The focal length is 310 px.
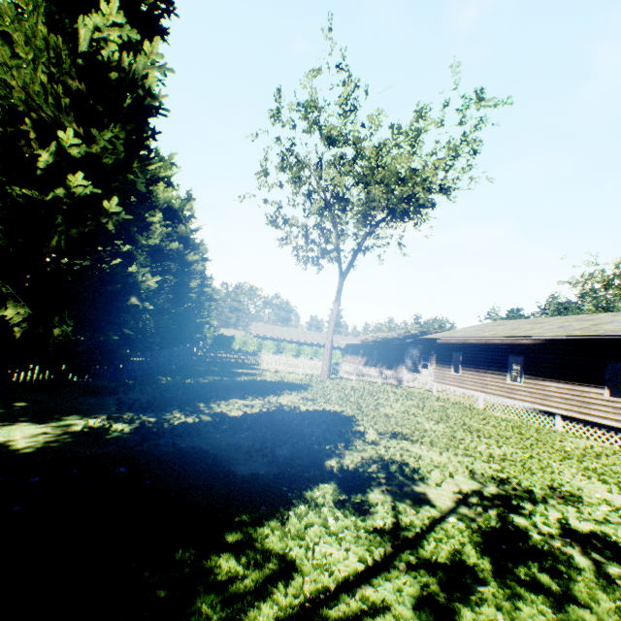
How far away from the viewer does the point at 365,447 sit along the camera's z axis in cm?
759

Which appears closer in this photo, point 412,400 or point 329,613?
point 329,613

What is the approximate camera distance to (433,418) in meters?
13.1

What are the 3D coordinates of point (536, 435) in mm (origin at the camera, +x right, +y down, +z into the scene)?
(9065, 5010, 12477)

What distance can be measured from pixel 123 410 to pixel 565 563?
8909mm

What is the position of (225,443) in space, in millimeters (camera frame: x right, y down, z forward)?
(-1766, 2775, 6457)

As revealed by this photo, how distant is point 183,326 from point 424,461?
727 inches

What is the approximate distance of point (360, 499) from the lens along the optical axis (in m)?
4.73

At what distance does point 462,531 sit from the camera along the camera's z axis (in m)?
4.36

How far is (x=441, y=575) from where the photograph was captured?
331cm

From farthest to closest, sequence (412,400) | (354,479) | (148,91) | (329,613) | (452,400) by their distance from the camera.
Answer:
(452,400) → (412,400) → (148,91) → (354,479) → (329,613)

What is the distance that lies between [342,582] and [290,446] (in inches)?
159

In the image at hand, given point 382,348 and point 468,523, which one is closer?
point 468,523

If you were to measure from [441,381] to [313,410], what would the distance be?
15823 millimetres

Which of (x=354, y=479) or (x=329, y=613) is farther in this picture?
(x=354, y=479)

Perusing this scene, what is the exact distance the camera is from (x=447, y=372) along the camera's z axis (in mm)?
23188

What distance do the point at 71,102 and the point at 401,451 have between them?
439 inches

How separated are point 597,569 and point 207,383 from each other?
516 inches

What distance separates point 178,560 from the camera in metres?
2.87

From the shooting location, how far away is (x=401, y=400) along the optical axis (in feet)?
60.1

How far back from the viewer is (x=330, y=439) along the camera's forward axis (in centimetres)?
799

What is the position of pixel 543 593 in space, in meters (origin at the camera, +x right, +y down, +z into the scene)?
(2.53, 3.06, 3.36)

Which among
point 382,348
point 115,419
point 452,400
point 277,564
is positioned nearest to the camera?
point 277,564
